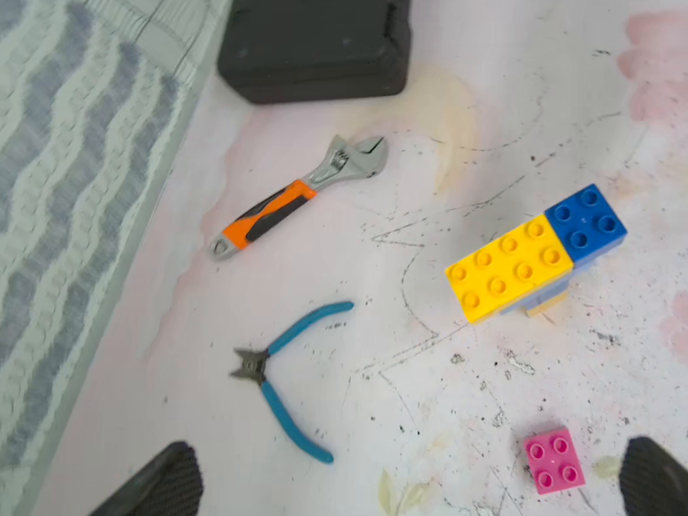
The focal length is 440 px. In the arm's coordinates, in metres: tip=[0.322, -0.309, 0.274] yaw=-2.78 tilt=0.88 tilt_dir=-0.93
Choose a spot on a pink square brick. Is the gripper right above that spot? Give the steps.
Pink square brick: at (552, 452)
Where the gripper would land: (520, 416)
Offset right in the image ~ 0.021 m
Offset up in the image ~ -0.020 m
Image right, in the arm's axes = (cos(yaw), sin(yaw)) = (cos(-2.78), sin(-2.78)) = (-0.935, -0.354)
Image up, in the arm's axes = (-sin(yaw), cos(yaw)) = (0.354, -0.935)
Move = offset right * image right + offset up * image up = 0.021 * (-0.935, -0.354) + (-0.020) * (0.354, -0.935) = (-0.027, 0.011) m
Goal = tip + move = (0.322, -0.309) + (-0.027, 0.011) = (0.295, -0.298) m
Distance to move = sqrt((-0.027)**2 + 0.011**2) = 0.029 m
Lined up (within 0.02 m)? 0.029 >= 0.02, so no
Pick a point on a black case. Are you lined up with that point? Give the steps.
Black case: at (316, 39)
Where the gripper would land: (520, 416)
Offset right in the image ~ -0.148 m
Offset up in the image ~ 0.300 m
Image right, in the arm's axes = (cos(yaw), sin(yaw)) = (cos(-2.78), sin(-2.78)) = (-0.935, -0.354)
Image up, in the arm's axes = (-sin(yaw), cos(yaw)) = (0.354, -0.935)
Move = offset right * image right + offset up * image up = -0.148 * (-0.935, -0.354) + 0.300 * (0.354, -0.935) = (0.245, -0.228) m
Goal = tip + move = (0.322, -0.309) + (0.245, -0.228) = (0.567, -0.537) m
Distance to move = sqrt(0.245**2 + (-0.228)**2) = 0.335 m
Lined up (within 0.02 m)? 0.335 >= 0.02, so no
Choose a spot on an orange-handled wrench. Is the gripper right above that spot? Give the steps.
Orange-handled wrench: at (351, 162)
Where the gripper would land: (520, 416)
Offset right in the image ~ -0.136 m
Offset up in the image ~ 0.206 m
Image right, in the arm's axes = (cos(yaw), sin(yaw)) = (cos(-2.78), sin(-2.78)) = (-0.935, -0.354)
Image up, in the arm's axes = (-sin(yaw), cos(yaw)) = (0.354, -0.935)
Move = offset right * image right + offset up * image up = -0.136 * (-0.935, -0.354) + 0.206 * (0.354, -0.935) = (0.200, -0.144) m
Goal = tip + move = (0.322, -0.309) + (0.200, -0.144) = (0.522, -0.453) m
Distance to move = sqrt(0.200**2 + (-0.144)**2) = 0.246 m
Lined up (within 0.02 m)? 0.246 >= 0.02, so no
